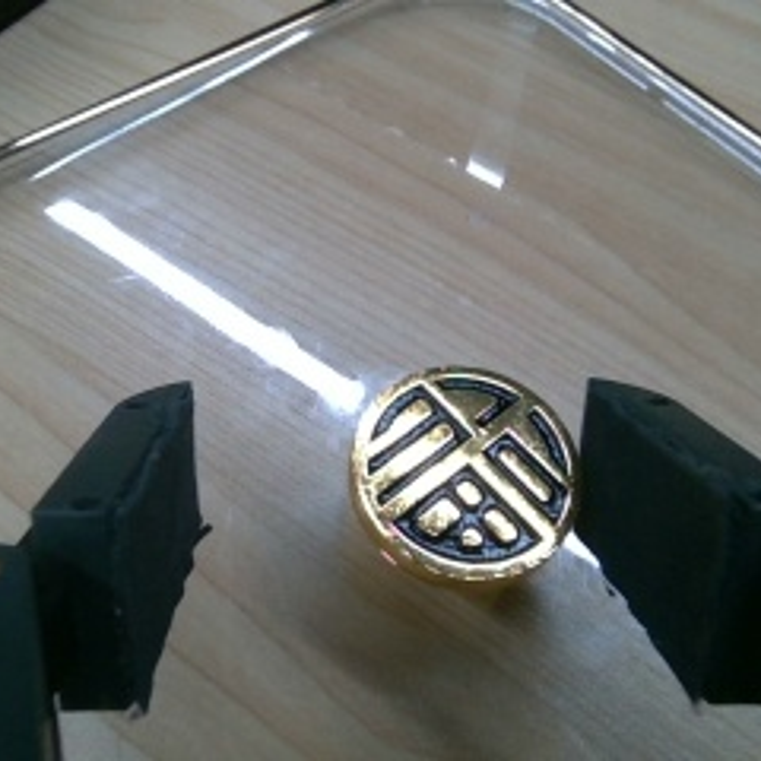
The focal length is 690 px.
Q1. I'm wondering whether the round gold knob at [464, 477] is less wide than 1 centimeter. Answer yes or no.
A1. No.

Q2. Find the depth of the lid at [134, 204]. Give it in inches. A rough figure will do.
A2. 6 inches.

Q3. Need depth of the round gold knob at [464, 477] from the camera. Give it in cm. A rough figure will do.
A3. 10 centimeters.

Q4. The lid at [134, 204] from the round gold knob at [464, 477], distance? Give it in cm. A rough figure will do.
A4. 10 centimeters.

